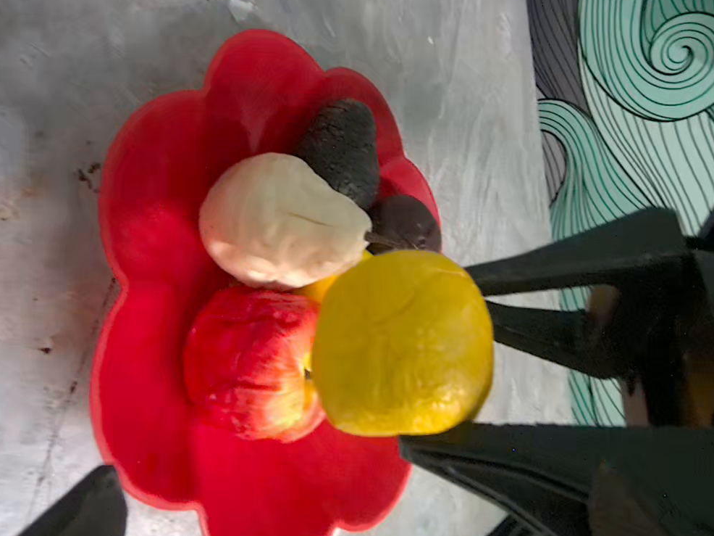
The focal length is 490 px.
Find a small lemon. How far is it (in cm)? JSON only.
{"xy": [403, 332], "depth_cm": 12.0}
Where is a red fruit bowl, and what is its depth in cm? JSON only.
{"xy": [269, 492], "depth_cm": 24.3}
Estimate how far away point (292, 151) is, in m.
0.288
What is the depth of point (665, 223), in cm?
14.1
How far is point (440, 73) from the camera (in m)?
0.502
